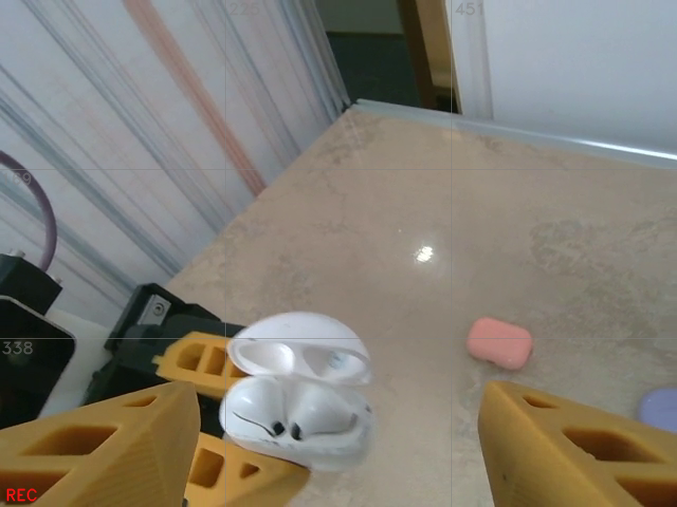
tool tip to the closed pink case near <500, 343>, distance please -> 36.4 cm.
